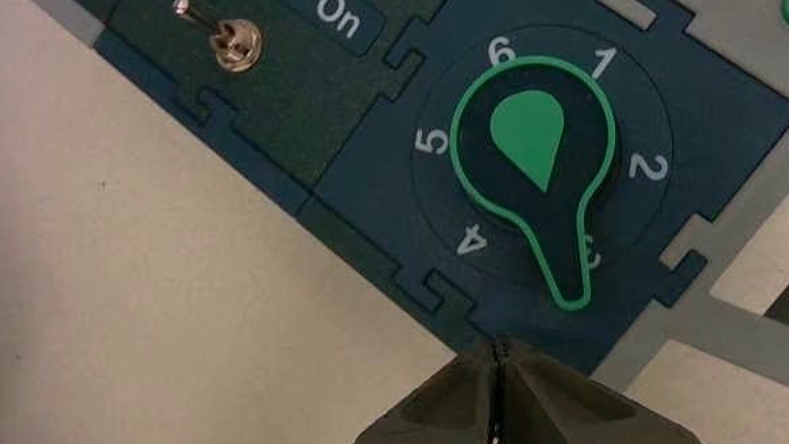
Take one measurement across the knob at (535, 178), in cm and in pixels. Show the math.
Real span ≈ 3.6 cm
Endpoints: (452, 165), (597, 189)
Span in the image = √((597 − 452)² + (189 − 165)²) = 147 px
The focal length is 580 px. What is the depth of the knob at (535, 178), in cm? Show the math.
Distance = focal length × real span ÷ span in the image = 580 × 3.6 ÷ 147 = 14.2 cm
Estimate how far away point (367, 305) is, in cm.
26.8
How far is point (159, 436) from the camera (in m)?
0.296
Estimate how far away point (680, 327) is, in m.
0.153
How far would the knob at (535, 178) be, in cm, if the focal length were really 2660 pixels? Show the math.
Distance = focal length × real span ÷ span in the image = 2660 × 3.6 ÷ 147 = 65.1 cm
